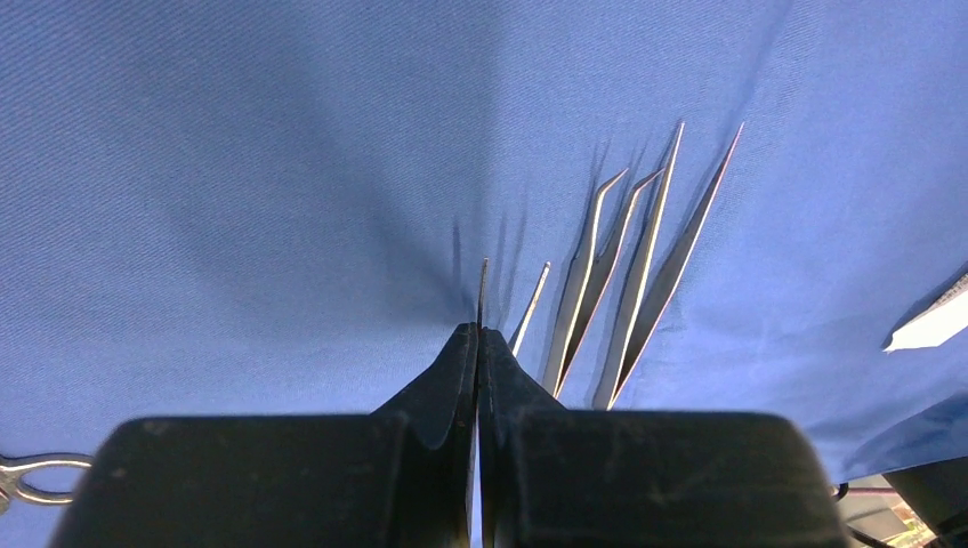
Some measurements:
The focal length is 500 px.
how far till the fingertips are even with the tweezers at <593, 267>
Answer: 1.9 centimetres
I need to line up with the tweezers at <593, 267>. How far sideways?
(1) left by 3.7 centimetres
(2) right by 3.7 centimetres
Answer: (2) right by 3.7 centimetres
